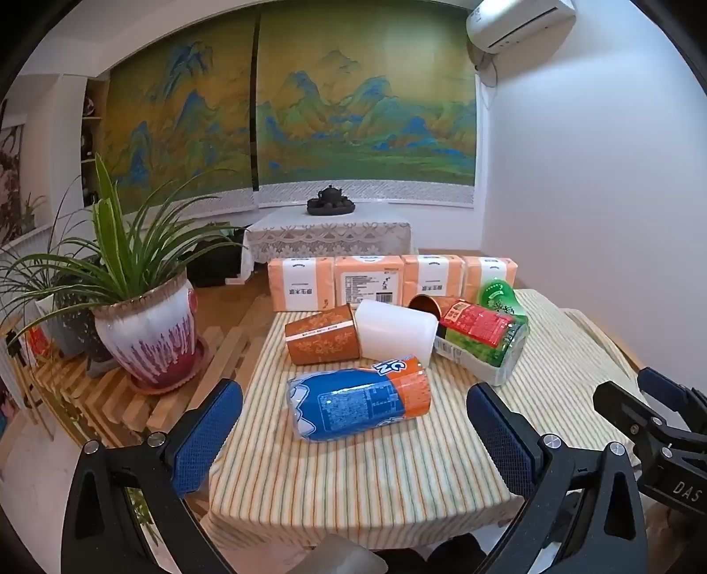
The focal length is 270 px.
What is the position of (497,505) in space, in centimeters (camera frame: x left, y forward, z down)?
(-12.7, 16.5, 18.4)

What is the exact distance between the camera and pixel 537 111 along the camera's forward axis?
0.939m

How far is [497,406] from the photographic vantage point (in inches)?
3.29

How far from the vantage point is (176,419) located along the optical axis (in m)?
0.271

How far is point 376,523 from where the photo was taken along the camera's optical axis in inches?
6.46

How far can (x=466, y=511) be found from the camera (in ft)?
0.539

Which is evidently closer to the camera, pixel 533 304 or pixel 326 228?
pixel 533 304

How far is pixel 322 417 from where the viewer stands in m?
0.210

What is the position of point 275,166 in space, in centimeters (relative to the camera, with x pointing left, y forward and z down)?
(53.2, 160.7, -89.1)

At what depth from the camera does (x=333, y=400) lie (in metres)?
0.217

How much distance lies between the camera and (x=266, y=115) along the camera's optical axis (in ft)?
4.682

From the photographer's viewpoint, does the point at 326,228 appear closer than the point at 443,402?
No

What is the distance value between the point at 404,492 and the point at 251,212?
1.875 m

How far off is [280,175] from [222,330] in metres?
1.497

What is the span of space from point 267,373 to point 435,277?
31.8 cm

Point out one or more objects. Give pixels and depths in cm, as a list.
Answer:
- orange paper cup (321, 336): 31.9 cm

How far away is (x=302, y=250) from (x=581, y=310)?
4.208 feet

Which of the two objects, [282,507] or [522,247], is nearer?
[282,507]
